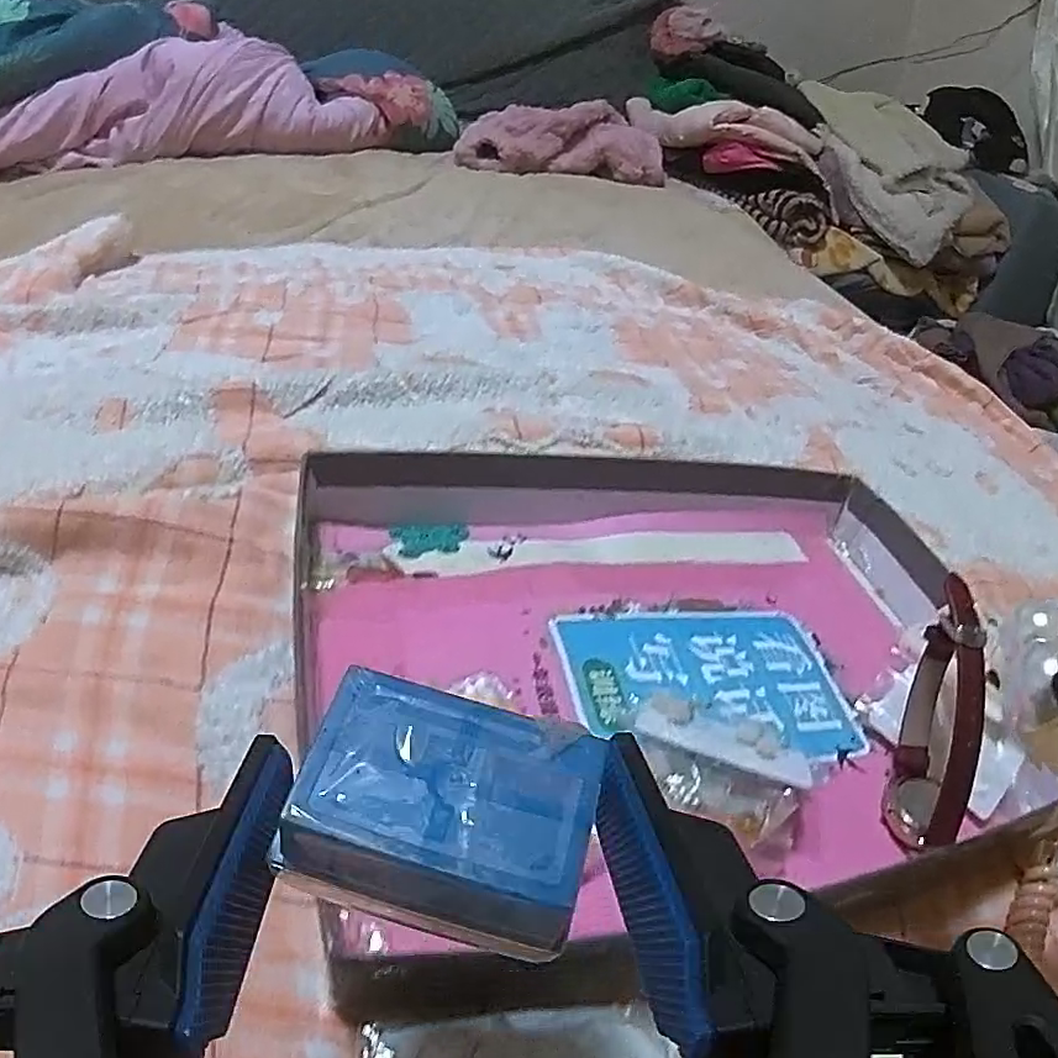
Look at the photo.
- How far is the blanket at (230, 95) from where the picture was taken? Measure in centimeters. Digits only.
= 115.5
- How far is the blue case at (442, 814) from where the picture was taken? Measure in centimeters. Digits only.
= 9.7
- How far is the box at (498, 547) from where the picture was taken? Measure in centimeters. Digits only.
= 34.8
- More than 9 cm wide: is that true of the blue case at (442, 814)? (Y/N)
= N
